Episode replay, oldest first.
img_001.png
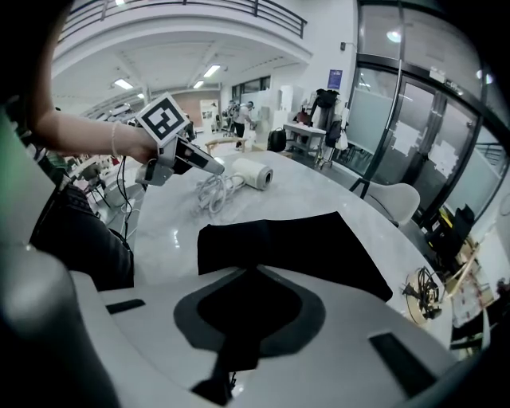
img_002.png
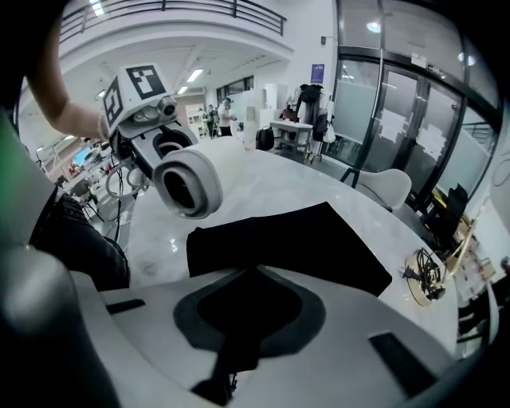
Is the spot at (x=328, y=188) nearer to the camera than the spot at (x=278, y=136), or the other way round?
The spot at (x=328, y=188)
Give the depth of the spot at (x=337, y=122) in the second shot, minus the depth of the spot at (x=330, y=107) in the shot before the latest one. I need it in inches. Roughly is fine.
15 inches
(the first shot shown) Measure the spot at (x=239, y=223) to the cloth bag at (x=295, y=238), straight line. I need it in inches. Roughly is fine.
5 inches
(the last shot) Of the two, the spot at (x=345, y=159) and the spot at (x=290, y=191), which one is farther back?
The spot at (x=345, y=159)
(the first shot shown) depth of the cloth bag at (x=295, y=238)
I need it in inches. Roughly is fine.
9 inches
